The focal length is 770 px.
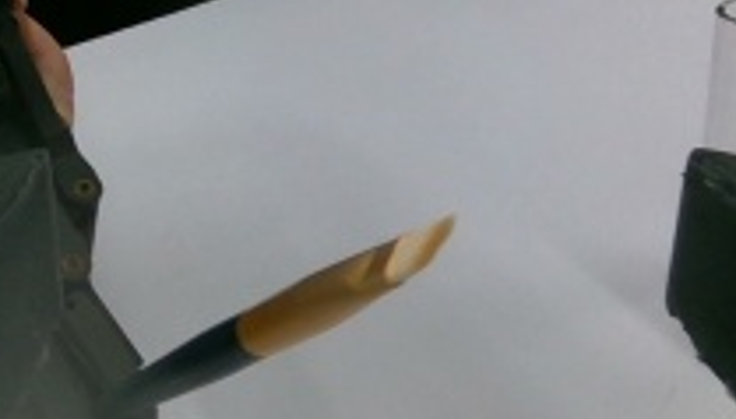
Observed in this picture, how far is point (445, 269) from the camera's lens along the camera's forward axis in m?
0.291

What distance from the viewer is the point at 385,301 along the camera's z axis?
11.13 inches

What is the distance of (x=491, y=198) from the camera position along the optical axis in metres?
0.318

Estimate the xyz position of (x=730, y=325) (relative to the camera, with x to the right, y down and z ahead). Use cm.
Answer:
(4.0, 1.3, 9.1)

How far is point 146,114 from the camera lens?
0.412m

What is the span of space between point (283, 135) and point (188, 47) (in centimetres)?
13.4

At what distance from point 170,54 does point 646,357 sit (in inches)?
13.02

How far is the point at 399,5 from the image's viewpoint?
0.473m

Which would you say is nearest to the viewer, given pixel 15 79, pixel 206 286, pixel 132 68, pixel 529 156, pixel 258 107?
pixel 15 79

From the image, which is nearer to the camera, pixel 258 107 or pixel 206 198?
pixel 206 198

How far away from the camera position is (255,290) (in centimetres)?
29.5

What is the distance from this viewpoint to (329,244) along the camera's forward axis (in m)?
0.310

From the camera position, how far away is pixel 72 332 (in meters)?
0.173

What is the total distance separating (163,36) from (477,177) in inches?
10.21

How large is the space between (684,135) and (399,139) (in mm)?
122

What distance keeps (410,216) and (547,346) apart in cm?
8.2

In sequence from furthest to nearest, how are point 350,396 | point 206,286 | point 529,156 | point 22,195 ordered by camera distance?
1. point 529,156
2. point 206,286
3. point 350,396
4. point 22,195

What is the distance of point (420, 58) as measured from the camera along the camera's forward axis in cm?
41.7

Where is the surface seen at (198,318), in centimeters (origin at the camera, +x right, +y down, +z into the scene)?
(-6.4, 4.1, 28.7)

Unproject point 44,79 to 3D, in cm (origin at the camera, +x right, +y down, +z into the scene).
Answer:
(-9.1, -3.6, 20.4)

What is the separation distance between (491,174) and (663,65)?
115 millimetres

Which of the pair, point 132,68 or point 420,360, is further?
point 132,68

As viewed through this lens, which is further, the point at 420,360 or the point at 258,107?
the point at 258,107
